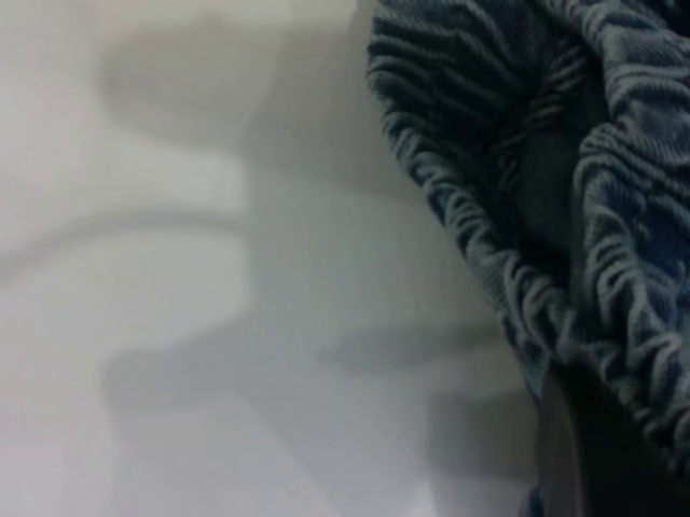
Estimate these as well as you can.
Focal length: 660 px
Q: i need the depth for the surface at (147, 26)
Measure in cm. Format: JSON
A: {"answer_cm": 15.1}
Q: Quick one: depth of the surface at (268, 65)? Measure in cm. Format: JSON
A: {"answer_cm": 15.7}
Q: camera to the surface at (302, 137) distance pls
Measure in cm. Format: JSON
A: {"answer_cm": 15.9}
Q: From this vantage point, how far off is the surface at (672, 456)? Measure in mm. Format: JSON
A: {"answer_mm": 97}
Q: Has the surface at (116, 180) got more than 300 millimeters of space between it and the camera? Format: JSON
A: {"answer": false}
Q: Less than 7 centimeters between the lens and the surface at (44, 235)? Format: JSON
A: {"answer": false}
